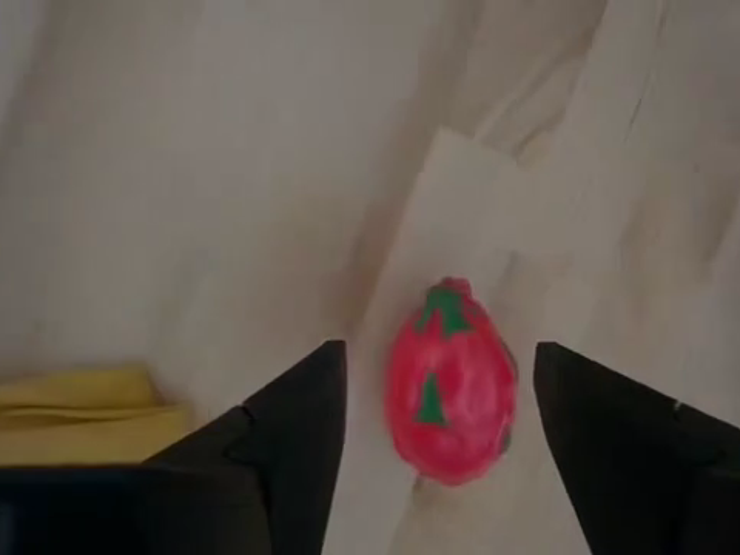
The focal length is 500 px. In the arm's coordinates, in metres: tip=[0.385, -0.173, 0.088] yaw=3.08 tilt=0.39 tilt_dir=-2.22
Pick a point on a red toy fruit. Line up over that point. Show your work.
Red toy fruit: at (452, 369)
Going straight down, the gripper lands at: (370, 323)
Offset right in the picture: about 0.019 m
Offset up in the picture: about -0.011 m
Picture right, in the arm's axes = (cos(yaw), sin(yaw)) = (cos(3.08), sin(3.08)) = (-0.998, 0.062)
Picture up, in the arm's axes = (-sin(yaw), cos(yaw)) = (-0.062, -0.998)
Move = offset right * picture right + offset up * picture up = 0.019 * (-0.998, 0.062) + (-0.011) * (-0.062, -0.998) = (-0.018, 0.012) m
Target = tip + move = (0.385, -0.173) + (-0.018, 0.012) = (0.367, -0.161) m
Length of the move = sqrt((-0.018)^2 + 0.012^2) = 0.022 m
Already lined up (within 0.02 m)? 0.022 >= 0.02, so no
